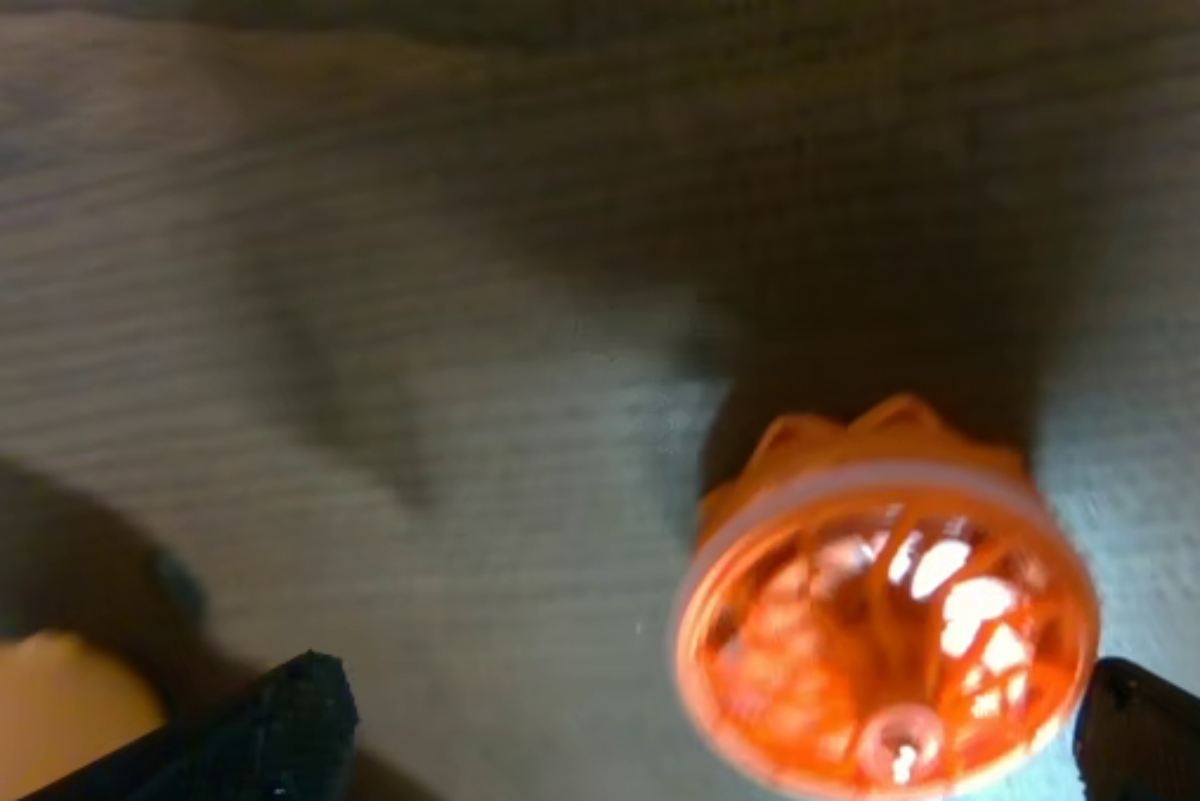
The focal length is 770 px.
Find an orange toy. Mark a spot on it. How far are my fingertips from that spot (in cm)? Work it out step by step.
Where the fingertips would meet: at (695, 698), depth ≈ 9.5 cm
Orange toy: at (889, 627), depth ≈ 8.7 cm
Ahead = object depth - fingertip depth = 8.7 - 9.5 = -0.8 cm
Right of the fingertips ≈ 2.2 cm
Down from the fingertips ≈ -1.1 cm
Total distance = √(ahead² + right² + down²) = √((-0.8)² + 2.2² + (-1.1)²) = 2.6 cm
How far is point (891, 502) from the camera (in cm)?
8.2
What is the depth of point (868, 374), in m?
0.101
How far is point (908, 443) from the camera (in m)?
0.087
